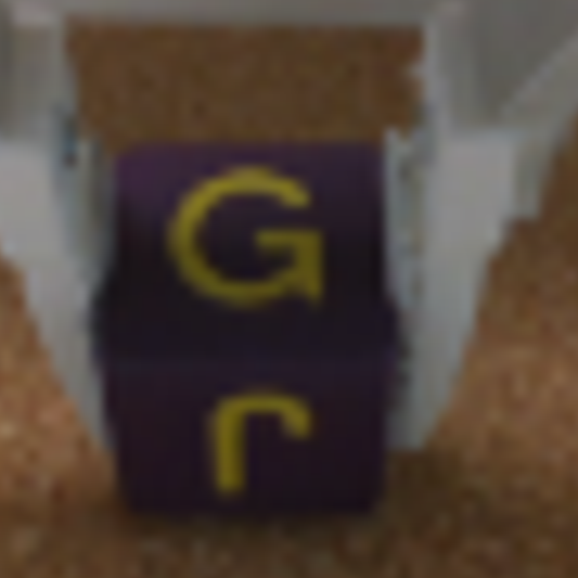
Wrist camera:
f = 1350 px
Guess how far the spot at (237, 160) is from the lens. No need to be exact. 7 in
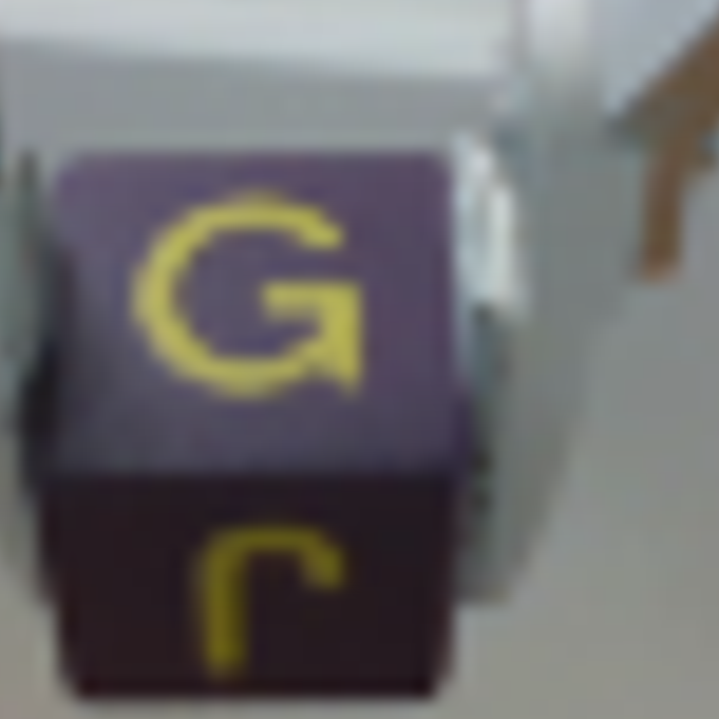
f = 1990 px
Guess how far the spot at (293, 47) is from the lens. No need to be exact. 18 in
